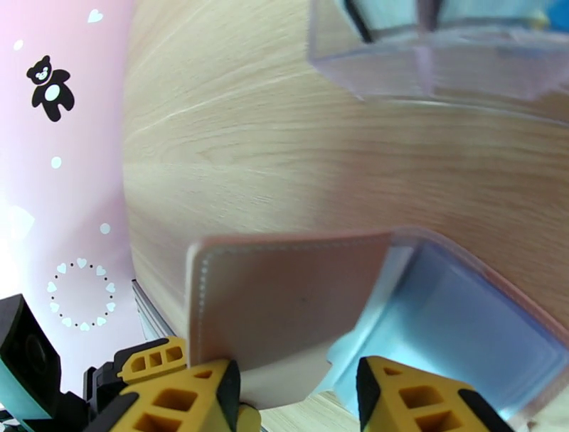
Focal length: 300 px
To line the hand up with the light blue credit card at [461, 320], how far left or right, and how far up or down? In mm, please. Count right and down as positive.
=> +55, -15
